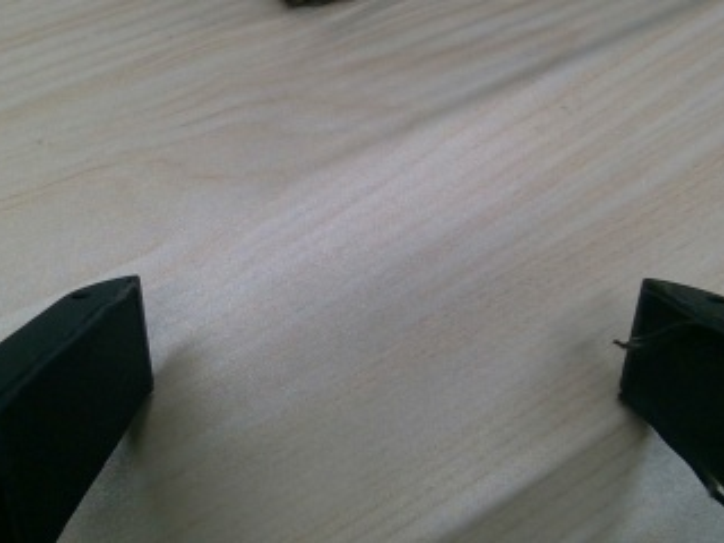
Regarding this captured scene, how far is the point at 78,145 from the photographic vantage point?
0.410 ft

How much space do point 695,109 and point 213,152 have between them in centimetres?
12.9

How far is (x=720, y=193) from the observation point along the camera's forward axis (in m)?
0.123

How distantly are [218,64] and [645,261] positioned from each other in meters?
0.123

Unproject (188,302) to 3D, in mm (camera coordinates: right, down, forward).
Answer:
(-38, 7, 107)

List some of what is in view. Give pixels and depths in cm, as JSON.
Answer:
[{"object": "wooden table", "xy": [338, 227], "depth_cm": 11.6}]

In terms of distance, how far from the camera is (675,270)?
0.374ft

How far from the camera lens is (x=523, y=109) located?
0.134 meters

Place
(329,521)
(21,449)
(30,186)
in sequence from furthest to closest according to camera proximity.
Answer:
(30,186) > (329,521) > (21,449)

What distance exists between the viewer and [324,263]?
11.2 cm

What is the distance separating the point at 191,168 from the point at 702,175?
129 millimetres

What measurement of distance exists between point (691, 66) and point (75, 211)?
0.171m

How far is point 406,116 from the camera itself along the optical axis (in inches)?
5.18

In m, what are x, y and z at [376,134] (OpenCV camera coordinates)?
(0.004, -0.036, 0.129)

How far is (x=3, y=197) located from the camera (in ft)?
0.386

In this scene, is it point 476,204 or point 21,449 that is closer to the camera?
point 21,449

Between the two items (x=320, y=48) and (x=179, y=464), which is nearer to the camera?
(x=179, y=464)

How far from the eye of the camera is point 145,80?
0.135 meters
